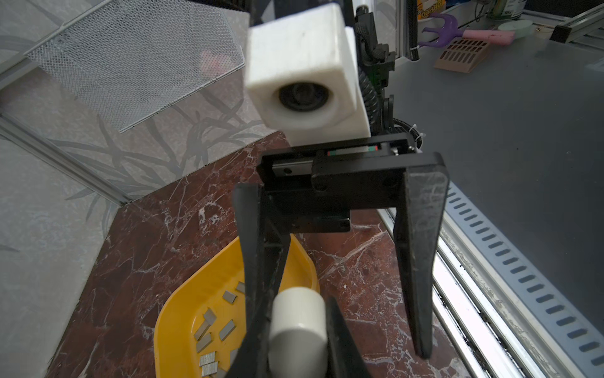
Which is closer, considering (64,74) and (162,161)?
(64,74)

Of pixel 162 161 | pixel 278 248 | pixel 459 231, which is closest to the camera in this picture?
pixel 278 248

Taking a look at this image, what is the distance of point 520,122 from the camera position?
1.237 feet

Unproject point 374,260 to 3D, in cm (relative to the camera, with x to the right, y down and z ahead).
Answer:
(11.4, 10.5, 33.1)

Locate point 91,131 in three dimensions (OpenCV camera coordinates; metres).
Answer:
(-0.588, -0.149, 0.594)

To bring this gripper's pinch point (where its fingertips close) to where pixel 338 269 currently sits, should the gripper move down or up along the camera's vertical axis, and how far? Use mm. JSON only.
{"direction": "down", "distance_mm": 72}

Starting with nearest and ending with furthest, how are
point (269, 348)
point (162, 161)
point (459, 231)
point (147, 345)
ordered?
1. point (269, 348)
2. point (459, 231)
3. point (147, 345)
4. point (162, 161)

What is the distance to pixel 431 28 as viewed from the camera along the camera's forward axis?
576 millimetres

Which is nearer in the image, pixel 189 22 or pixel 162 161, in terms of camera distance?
pixel 189 22

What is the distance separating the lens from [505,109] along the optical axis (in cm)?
40.5

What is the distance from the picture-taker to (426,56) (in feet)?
1.933

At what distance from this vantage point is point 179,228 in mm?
534

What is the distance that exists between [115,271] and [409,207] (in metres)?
0.685

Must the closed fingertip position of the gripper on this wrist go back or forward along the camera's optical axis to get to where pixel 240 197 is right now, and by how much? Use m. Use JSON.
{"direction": "forward", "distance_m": 0.035}

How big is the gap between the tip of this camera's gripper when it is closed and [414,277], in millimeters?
53

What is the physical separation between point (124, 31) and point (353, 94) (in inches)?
23.63

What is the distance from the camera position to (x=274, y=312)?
0.079m

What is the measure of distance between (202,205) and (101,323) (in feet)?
0.974

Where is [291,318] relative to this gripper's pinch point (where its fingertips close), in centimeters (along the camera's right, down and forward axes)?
(-0.3, -0.9, -2.1)

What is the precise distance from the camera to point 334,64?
6.1 cm

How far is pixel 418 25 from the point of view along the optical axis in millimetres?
583

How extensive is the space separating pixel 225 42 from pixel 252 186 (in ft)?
1.532

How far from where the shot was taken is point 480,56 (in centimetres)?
49.3

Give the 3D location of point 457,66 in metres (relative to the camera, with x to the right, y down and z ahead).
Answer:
(0.375, -0.271, 0.507)

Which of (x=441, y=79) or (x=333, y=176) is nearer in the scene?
(x=333, y=176)

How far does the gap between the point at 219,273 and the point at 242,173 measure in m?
0.266

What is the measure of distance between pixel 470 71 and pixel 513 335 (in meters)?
0.508
